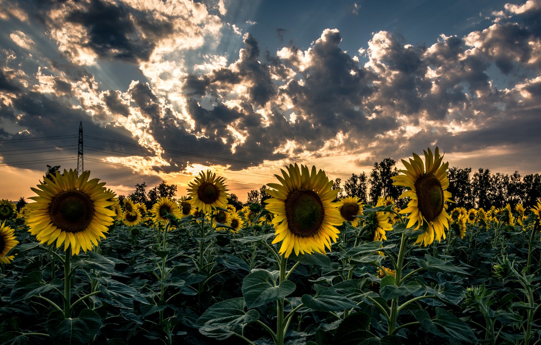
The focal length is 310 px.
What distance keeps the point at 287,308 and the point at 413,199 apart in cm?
145

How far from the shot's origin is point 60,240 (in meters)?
2.93

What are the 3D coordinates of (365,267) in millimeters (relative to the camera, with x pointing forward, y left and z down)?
(3346, -1033, 1033)

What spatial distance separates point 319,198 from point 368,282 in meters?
1.10

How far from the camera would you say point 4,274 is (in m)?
3.19

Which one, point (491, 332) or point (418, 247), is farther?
point (418, 247)

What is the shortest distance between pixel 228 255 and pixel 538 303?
18.8 feet

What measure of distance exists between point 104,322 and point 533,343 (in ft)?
15.5

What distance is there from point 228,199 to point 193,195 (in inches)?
27.0

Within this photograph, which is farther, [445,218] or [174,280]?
[174,280]

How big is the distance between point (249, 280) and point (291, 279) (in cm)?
295

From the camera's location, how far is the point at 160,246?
5.27m

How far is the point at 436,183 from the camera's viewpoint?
2.56 metres

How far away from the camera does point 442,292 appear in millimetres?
2703

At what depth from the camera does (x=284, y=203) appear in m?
2.45

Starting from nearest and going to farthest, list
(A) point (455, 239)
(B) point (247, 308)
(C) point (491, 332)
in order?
(B) point (247, 308) < (C) point (491, 332) < (A) point (455, 239)

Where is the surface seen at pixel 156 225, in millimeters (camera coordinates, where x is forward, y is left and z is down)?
(8578, 3193, 1480)

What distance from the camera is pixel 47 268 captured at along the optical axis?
12.0 ft

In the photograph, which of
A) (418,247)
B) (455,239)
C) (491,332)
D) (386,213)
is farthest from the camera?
(455,239)

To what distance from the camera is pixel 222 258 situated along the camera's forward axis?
424 cm

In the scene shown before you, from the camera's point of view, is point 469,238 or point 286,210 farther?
point 469,238

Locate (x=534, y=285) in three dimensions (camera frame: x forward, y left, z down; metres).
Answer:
(3.05, -2.62, 1.13)

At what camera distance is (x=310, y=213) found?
8.06ft
